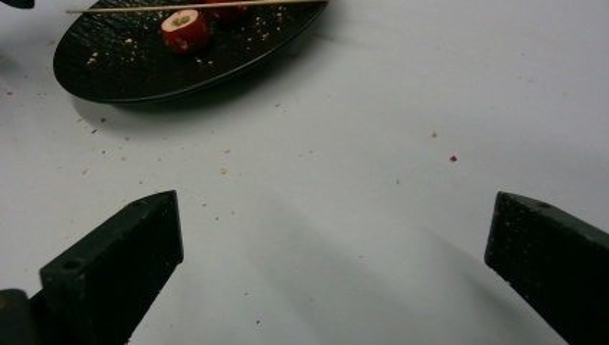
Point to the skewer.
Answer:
(194, 7)

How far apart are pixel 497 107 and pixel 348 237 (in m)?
0.096

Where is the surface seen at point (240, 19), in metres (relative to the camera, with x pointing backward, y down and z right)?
(-0.226, -0.111, -0.046)

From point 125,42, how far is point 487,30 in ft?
0.813

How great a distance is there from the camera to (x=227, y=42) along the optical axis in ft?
0.686

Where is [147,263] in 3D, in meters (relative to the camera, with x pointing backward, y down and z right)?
(-0.072, 0.021, -0.036)

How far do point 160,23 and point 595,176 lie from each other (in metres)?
0.283

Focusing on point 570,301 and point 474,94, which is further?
point 474,94

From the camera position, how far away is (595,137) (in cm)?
12.7

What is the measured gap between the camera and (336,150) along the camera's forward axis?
15.0 cm

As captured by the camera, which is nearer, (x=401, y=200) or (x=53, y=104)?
(x=401, y=200)

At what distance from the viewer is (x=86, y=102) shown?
0.711 feet

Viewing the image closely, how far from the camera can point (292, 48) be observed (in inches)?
8.15

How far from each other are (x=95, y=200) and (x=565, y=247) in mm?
190

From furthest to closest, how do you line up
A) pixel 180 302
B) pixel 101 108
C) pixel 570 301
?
pixel 101 108, pixel 180 302, pixel 570 301

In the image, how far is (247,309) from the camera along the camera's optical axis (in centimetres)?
11.5

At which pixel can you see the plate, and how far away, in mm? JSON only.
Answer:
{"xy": [144, 72], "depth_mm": 201}

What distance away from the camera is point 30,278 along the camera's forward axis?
13.8 centimetres

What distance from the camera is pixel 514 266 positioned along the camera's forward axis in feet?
0.258
